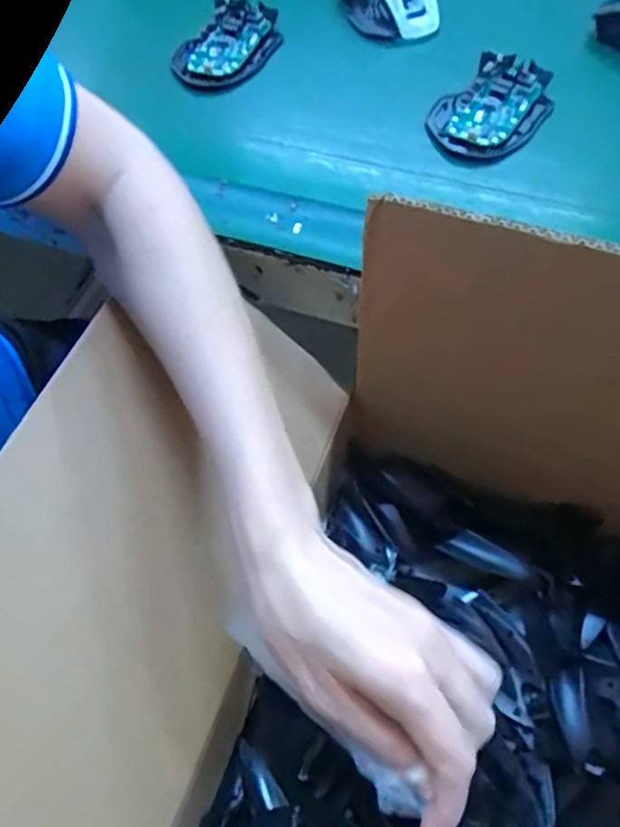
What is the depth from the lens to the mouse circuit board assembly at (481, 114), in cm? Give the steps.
Edge pixels: (536, 64), (448, 155)
True size across the view ≈ 9.8 cm
Size in the image = √((536 − 448)² + (155 − 64)²) = 127 px
Focal length ≈ 600 px
Depth = focal length × true size / size in the image = 600 × 9.8 / 127 = 46.3 cm
